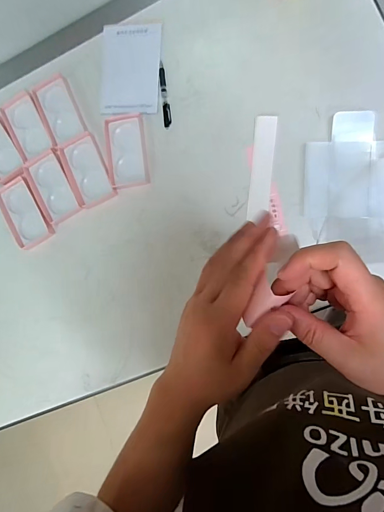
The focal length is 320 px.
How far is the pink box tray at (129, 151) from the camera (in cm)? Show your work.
Edge pixels: (122, 116), (130, 187)
Physical size ≈ 15.0 cm
Size in pixels = √((130 - 122)² + (187 - 116)²) = 71 px
Distance = focal length · physical size / size in pixels = 320 · 15.0 / 71 = 67.6 cm
